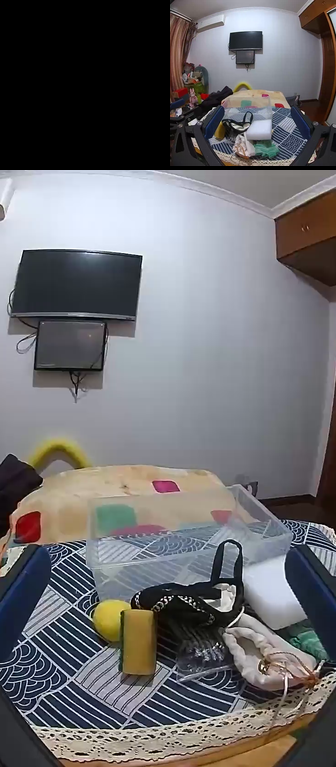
(1) Give the depth of point (224, 128) relative to the camera. A rough figure will do.
Solution: By my estimate, point (224, 128) is 0.3m from the camera.
(2) Which is more close to camera, point (269, 26) or the green cloth @ (267, 148)?
Solution: Between point (269, 26) and the green cloth @ (267, 148), the lens is nearest to the green cloth @ (267, 148).
(3) Tell me which of the white foam block @ (260, 129) and point (255, 71) is more distant from the lens.
Solution: In this photo, of the white foam block @ (260, 129) and point (255, 71), the more distant one is point (255, 71).
(4) From the camera, how far is point (227, 78)? A rough figure will do.
Solution: The camera's distance to point (227, 78) comes out to 1.7m.
(5) Estimate the distance between the camera and point (302, 55). A rough figure will do.
Solution: The depth of point (302, 55) is 1.6m.
(6) Find the distance between point (306, 108) and the camera. A rough figure will do.
Solution: In this image, the depth of point (306, 108) is roughly 1.5m.
(7) I want to know how far point (227, 78) is from the white foam block @ (260, 129). A rough figure will do.
Solution: Taking depth into account, point (227, 78) and the white foam block @ (260, 129) are 1.7m apart.
(8) Looking at this photo, what's the depth of point (310, 68)? A rough figure will do.
Solution: Point (310, 68) lies at roughly 1.6m from the camera.
